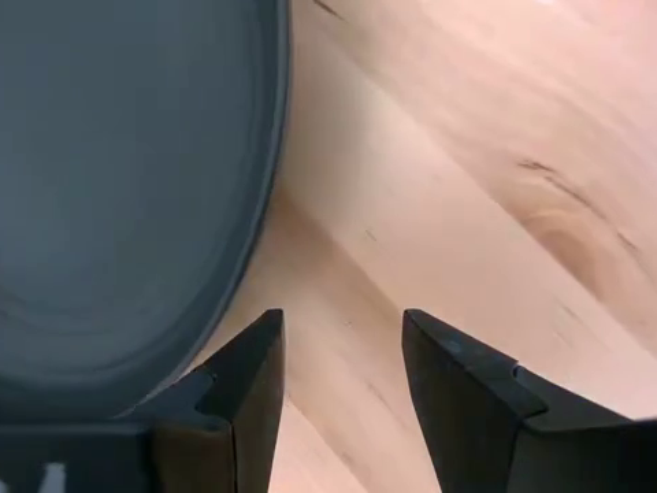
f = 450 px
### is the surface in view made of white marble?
No, it's light wood with visible grain.

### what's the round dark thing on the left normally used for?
serving or holding food

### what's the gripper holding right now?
nothing, the jaws are empty

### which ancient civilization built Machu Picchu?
the Inca

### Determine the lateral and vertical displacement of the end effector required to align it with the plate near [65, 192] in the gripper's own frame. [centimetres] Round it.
left: 11, up: 2

